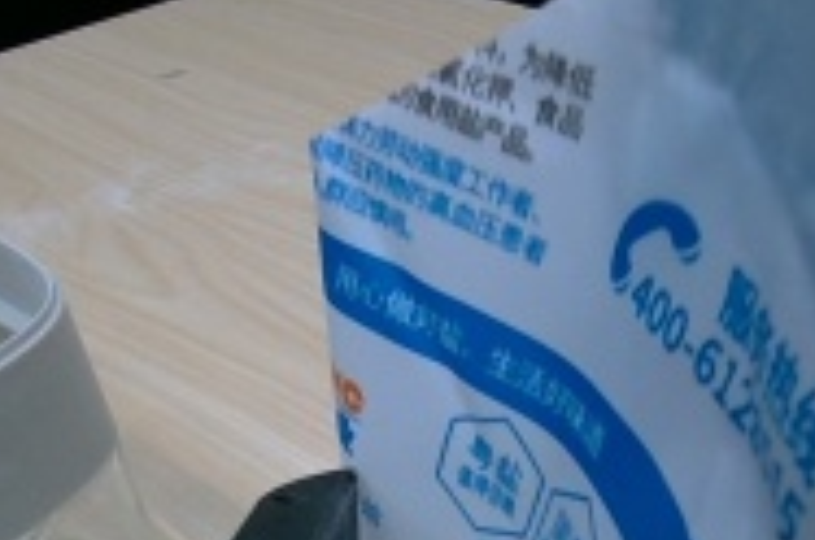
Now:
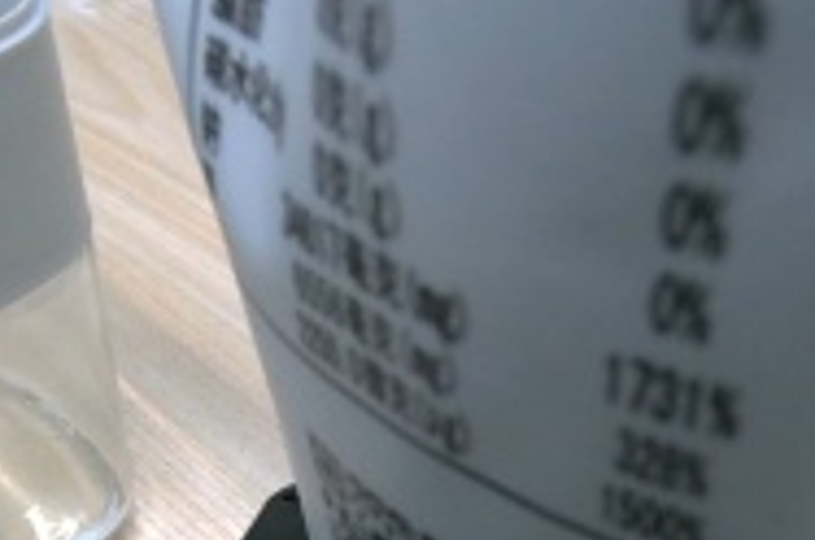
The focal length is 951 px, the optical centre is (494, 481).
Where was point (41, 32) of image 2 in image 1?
[65, 317]
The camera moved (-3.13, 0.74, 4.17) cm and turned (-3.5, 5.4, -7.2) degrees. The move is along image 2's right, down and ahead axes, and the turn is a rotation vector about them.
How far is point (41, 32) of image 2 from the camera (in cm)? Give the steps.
Match in image 1: (65, 317)
Lens distortion: small
Corrected for the turn = (65, 317) rotated by (3.5, -5.4, 7.2) degrees = (-25, 185)
Shift in y = 185 - 32 = 153 px
Pixels from centre = 185 - 481 = -296 px
Depth = (focal length × move down - pixels from centre × move ahead) / shift = (951 × 0.74 - (-296) × 4.17) / 153 = (703.74 - (-1234.32)) / 153 = 1938.06 / 153 = 12.7 cm
